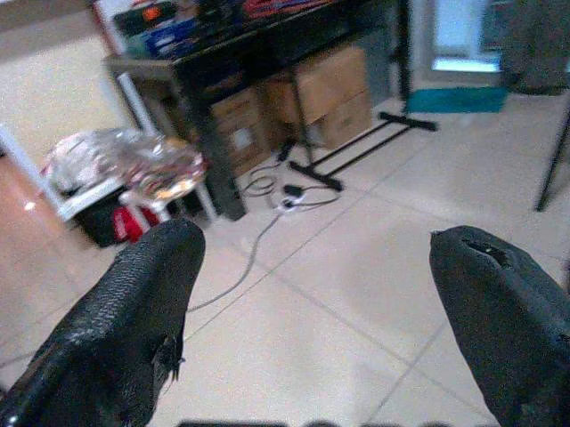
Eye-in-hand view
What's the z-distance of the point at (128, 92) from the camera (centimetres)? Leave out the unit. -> 150.0
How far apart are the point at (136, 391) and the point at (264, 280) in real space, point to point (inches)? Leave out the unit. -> 48.5
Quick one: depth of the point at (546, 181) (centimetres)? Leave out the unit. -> 114.8
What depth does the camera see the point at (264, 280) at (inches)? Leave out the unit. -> 50.3
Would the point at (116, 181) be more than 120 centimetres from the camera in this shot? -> Yes.
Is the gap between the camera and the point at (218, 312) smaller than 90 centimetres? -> No.
